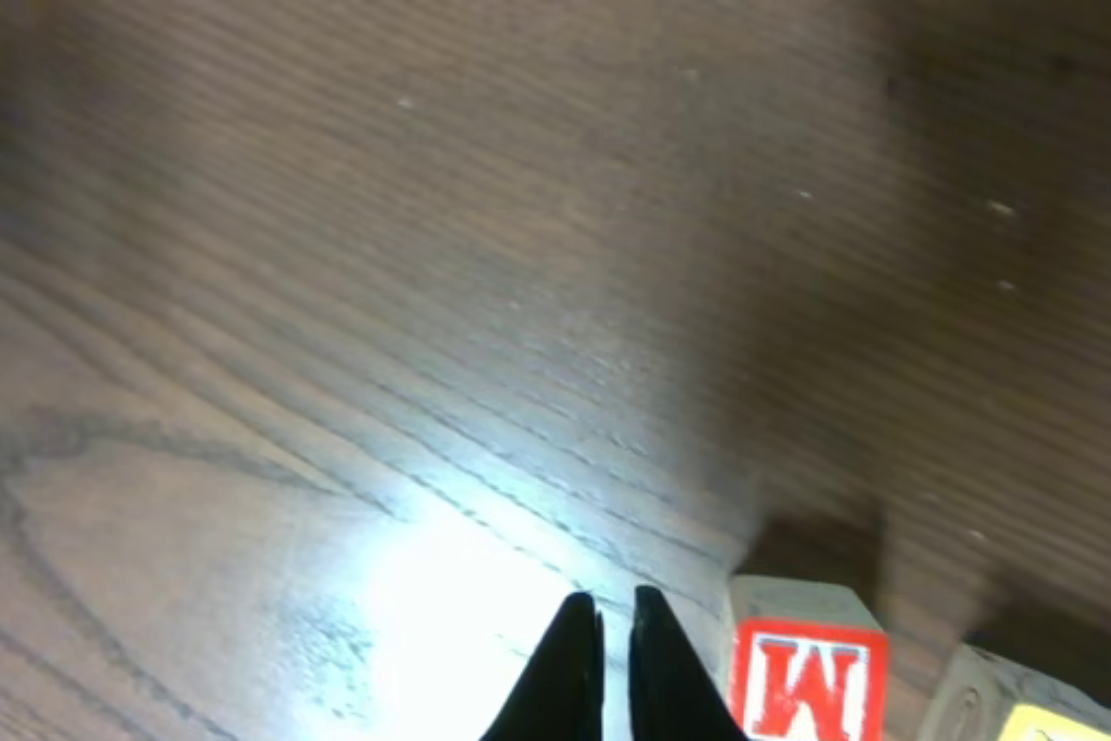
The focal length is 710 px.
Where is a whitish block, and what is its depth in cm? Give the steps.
Pixel: (810, 648)
Endpoints: (729, 671), (884, 683)
Apparent size = √((884 − 729)² + (683 − 671)²) = 155 px
Actual size ≈ 3.1 cm
Depth = focal length × actual size ÷ apparent size = 710 × 3.1 ÷ 155 = 14.2 cm
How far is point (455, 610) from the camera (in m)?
0.180
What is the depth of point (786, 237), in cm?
16.8
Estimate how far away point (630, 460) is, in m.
0.174
